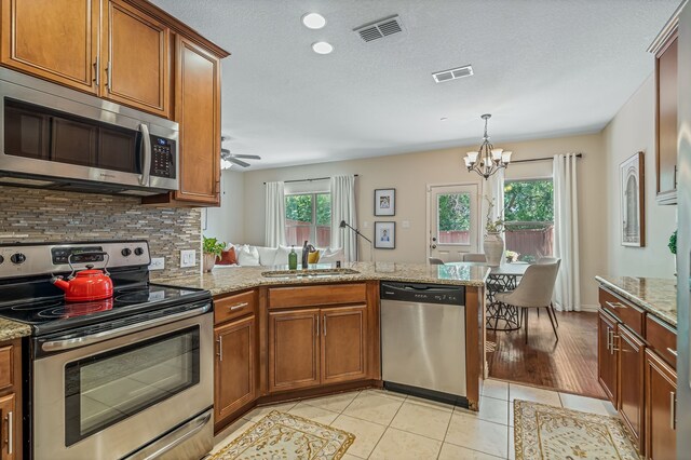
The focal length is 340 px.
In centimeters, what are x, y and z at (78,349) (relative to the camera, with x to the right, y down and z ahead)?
(-98, 44, 125)

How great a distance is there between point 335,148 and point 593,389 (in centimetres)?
466

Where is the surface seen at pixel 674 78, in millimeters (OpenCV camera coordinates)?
(1634, -754, 1700)

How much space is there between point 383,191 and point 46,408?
221 inches

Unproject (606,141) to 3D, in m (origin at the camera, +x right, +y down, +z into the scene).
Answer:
(3.54, -1.19, 4.64)

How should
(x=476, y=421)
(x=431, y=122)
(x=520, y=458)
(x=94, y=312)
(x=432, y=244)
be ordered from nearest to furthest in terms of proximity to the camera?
(x=94, y=312) < (x=520, y=458) < (x=476, y=421) < (x=431, y=122) < (x=432, y=244)

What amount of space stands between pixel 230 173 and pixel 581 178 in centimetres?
652

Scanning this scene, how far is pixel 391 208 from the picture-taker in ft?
20.6

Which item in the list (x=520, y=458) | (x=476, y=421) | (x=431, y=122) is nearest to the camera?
(x=520, y=458)

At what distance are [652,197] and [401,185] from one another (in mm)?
3589

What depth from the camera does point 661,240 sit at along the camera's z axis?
2.96 meters

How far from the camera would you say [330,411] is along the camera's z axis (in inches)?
88.0

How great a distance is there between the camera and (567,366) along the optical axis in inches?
116

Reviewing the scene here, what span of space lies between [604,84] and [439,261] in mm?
2582

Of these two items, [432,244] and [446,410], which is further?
[432,244]

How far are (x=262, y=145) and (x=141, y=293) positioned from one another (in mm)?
4254

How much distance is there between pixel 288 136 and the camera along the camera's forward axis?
514 cm

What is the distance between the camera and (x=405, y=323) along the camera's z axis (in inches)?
93.5

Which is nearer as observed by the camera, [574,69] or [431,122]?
[574,69]

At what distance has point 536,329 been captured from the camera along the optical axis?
13.4 ft

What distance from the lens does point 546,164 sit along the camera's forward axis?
512 cm

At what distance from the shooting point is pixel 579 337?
12.3ft

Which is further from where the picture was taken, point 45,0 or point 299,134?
point 299,134
